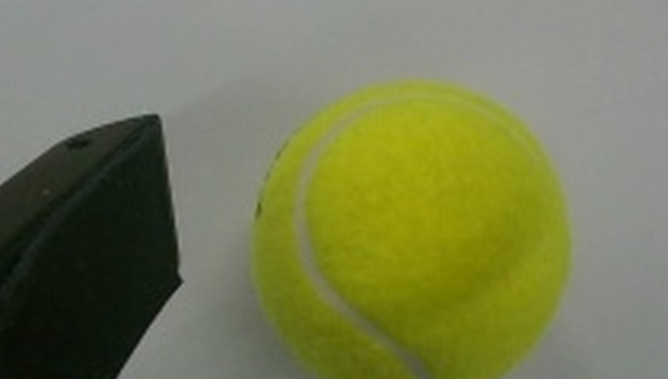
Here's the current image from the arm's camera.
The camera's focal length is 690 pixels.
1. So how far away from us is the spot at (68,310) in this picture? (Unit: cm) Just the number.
7.5
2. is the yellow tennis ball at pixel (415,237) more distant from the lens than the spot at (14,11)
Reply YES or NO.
NO.
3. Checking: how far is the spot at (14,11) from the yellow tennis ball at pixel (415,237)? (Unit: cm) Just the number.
13.0
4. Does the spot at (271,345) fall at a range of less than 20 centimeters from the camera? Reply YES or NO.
YES.
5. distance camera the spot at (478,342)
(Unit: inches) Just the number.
4.8
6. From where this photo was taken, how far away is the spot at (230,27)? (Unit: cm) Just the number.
19.3
